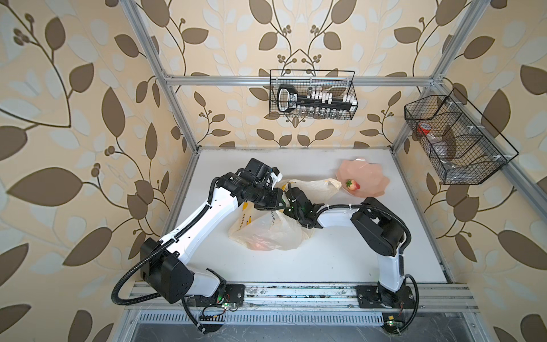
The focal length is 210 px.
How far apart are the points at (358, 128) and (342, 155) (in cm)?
17.1
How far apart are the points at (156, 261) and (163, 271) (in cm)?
7.3
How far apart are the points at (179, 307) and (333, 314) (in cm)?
53.9
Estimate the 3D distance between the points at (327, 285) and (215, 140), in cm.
92.8
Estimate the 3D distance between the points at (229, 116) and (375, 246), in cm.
89.8
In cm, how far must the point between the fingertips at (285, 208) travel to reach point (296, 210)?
4.1
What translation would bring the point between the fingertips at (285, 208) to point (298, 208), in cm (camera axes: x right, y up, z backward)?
4.8, 0.0, 0.0
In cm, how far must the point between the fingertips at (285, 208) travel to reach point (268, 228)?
9.4
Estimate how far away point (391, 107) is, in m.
1.048
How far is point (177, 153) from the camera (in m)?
1.095
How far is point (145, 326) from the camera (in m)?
0.704
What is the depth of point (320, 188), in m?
0.841
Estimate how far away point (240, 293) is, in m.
0.755
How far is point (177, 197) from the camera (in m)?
1.084
